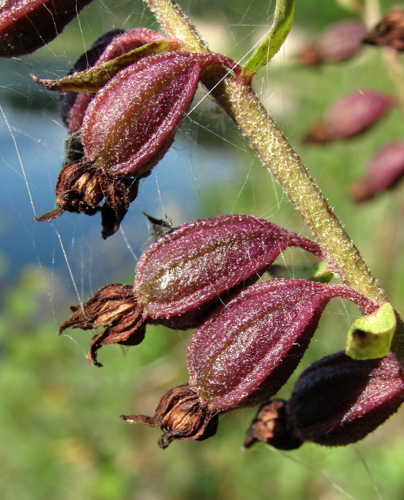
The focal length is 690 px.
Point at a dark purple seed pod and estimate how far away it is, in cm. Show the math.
Position in the image: (186, 277)
Opposite edges: (60, 331), (284, 229)
Span in pixels = √((284 − 60)² + (331 − 229)²) = 246 px
Real span ≈ 1.6 cm
Depth = focal length × real span ÷ span in pixels = 690 × 1.6 ÷ 246 = 4.5 cm
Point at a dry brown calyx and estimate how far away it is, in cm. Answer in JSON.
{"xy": [180, 417], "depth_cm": 4.3}
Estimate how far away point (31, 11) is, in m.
0.043
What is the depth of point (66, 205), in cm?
4.2
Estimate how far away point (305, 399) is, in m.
0.047
